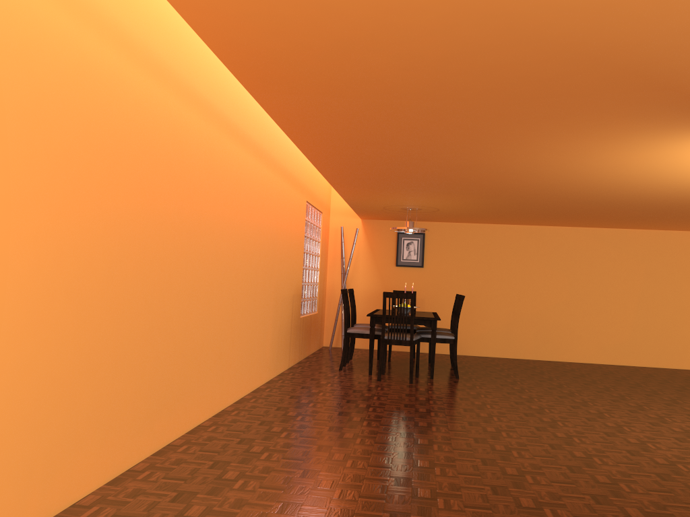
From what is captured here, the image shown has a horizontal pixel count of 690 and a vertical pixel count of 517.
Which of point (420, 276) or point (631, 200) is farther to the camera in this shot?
point (420, 276)

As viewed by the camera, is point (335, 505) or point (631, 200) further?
point (631, 200)

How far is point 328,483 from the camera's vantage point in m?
2.57

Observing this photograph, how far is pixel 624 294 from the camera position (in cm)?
750

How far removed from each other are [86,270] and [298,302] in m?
4.01

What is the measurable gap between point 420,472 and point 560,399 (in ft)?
8.26

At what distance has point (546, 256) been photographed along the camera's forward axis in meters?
7.64

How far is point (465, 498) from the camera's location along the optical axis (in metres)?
2.47

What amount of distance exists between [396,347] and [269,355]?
3.07 metres

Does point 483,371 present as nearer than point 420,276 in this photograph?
Yes

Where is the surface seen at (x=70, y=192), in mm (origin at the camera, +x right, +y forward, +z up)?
(-968, 2106, 234)

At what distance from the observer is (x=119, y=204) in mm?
2451

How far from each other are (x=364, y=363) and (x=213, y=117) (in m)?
3.68

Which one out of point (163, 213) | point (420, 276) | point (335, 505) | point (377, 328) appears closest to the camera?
point (335, 505)

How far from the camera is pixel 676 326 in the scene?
7408 mm

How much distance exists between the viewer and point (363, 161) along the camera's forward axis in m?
4.15

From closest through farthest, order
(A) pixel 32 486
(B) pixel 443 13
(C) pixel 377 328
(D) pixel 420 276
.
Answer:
(B) pixel 443 13 < (A) pixel 32 486 < (C) pixel 377 328 < (D) pixel 420 276

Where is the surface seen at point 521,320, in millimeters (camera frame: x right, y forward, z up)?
(2262, 7641, -797)

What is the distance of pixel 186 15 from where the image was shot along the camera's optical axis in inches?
76.9

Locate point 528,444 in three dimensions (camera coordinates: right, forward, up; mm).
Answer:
(1042, 3392, -1058)

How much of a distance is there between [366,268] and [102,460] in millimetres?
5696

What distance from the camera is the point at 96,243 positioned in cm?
229

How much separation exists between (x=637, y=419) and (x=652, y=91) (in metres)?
2.69
